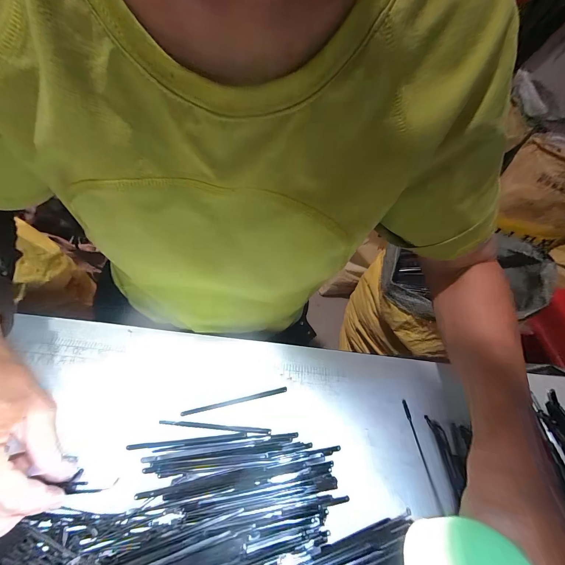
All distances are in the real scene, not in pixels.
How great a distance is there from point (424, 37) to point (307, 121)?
7.4cm

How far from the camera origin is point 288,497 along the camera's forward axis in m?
0.205

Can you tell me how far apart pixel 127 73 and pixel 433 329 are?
0.602 m

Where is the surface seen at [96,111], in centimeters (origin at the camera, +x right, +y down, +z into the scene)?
(-10.0, -9.2, 14.3)

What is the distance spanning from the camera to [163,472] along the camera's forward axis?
0.702ft

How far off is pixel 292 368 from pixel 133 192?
21.2 cm

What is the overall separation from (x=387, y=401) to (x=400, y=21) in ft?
0.947

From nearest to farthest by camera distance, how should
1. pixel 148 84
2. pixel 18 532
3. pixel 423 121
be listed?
pixel 148 84, pixel 423 121, pixel 18 532

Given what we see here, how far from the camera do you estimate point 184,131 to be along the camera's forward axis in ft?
0.511

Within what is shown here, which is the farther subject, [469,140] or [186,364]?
[186,364]

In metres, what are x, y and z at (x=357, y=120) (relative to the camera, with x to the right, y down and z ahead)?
(0.046, -0.099, 0.162)

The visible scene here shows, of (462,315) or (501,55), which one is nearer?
(501,55)

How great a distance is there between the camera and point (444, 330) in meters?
0.258

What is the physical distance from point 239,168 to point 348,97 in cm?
7.8

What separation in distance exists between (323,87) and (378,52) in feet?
0.111

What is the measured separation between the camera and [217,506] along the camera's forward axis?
197mm

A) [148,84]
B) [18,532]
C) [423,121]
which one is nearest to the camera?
[148,84]

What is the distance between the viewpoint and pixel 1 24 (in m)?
0.125

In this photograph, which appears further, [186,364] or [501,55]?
[186,364]

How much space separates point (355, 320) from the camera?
832mm

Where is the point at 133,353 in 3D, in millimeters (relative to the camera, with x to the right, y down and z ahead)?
(-155, 74, 276)

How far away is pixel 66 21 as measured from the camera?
0.123 metres

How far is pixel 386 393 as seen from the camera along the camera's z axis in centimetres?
27.0
